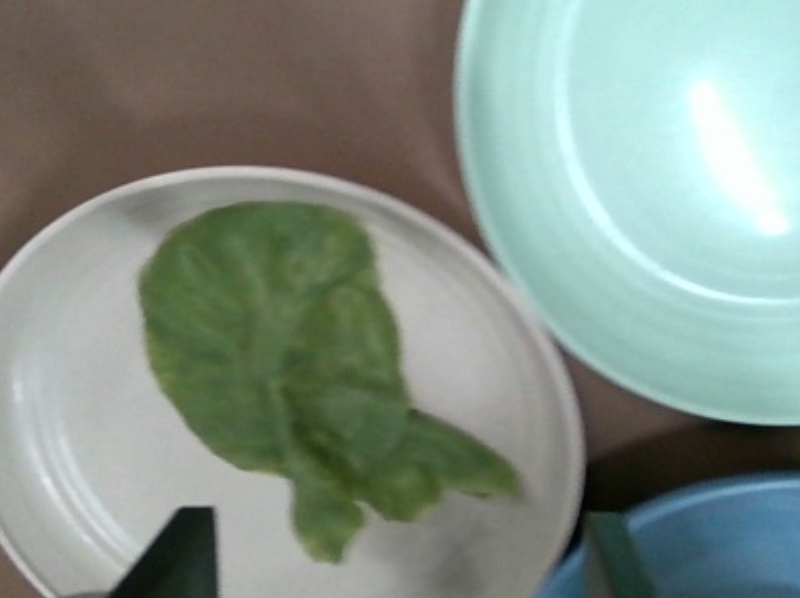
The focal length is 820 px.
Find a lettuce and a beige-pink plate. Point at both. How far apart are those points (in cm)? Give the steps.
Lettuce: pixel (276, 349), depth ≈ 24.5 cm
Beige-pink plate: pixel (49, 399), depth ≈ 26.8 cm
Difference across the image ≈ 8.3 cm
Depth difference = 26.8 - 24.5 = 2.3 cm
Distance = √(difference across the image² + depth difference²) = √(8.3² + 2.3²) = 8.6 cm
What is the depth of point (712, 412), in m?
0.242
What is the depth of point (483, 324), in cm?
25.4
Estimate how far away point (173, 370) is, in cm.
26.3
